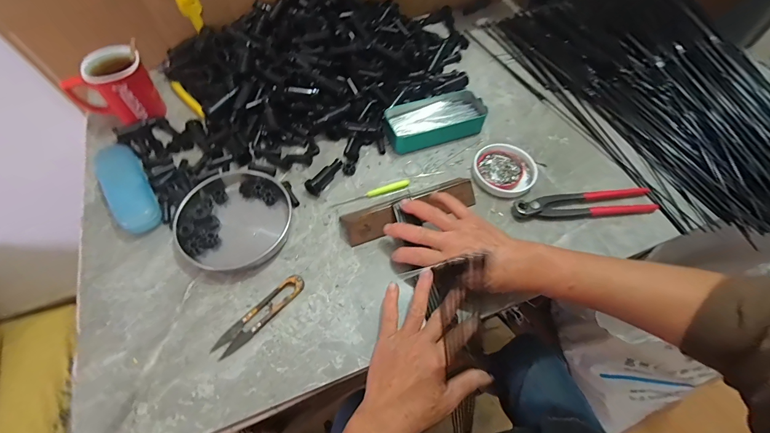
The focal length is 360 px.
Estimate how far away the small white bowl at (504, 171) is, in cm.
51.4
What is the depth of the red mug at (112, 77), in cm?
52.2
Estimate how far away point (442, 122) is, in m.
0.539
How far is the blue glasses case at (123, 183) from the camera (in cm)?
47.2
